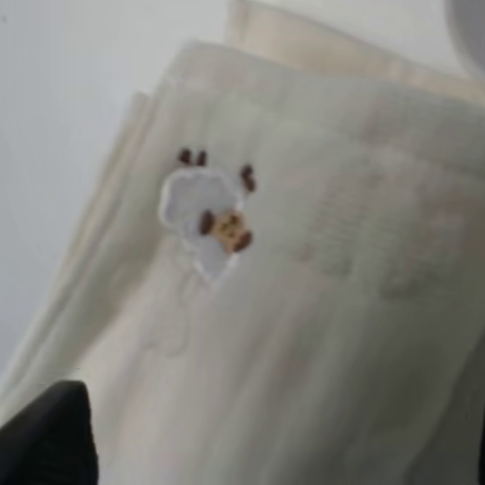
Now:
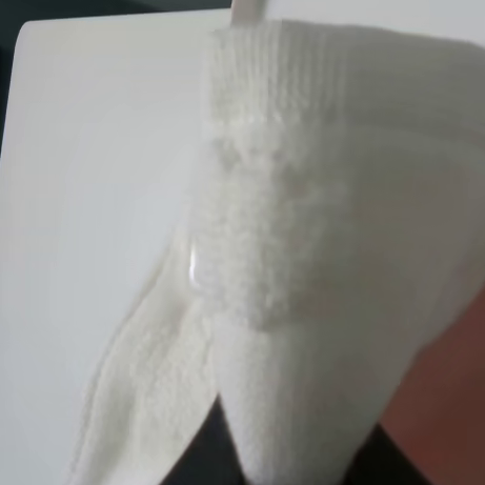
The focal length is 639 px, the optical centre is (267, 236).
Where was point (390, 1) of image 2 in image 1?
out of view
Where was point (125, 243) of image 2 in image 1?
out of view
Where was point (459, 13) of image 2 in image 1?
out of view
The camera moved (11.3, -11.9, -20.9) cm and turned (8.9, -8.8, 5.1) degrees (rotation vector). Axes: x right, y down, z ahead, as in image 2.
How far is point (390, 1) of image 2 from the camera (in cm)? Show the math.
In image 1: out of view, so can't triangulate
Estimated depth ≈ 25.2 cm
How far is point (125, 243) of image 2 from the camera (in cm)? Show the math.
In image 1: out of view, so can't triangulate
Estimated depth ≈ 40.6 cm
